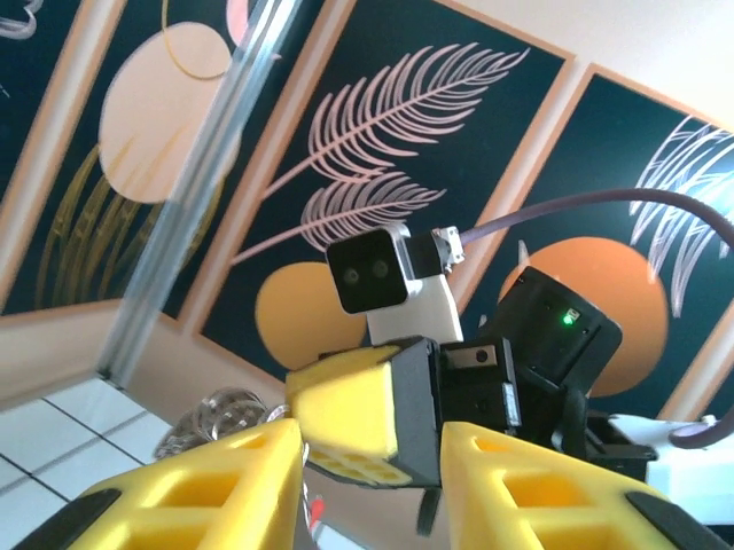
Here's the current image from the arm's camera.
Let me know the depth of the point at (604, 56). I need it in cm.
~60.9 cm.
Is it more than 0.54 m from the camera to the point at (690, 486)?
No.
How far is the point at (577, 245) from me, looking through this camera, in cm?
~63.4 cm.
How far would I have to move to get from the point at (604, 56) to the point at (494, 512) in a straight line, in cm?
~71.1 cm.
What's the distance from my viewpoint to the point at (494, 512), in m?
~0.060 m.
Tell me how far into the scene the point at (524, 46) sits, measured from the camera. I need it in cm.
~62.5 cm.
